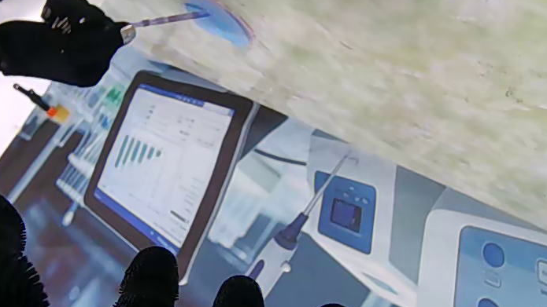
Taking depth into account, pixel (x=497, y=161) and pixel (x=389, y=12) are twenty-two centimetres apart.
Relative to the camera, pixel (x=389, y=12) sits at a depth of thirty centimetres.
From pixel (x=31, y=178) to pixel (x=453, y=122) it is one hundred three centimetres.
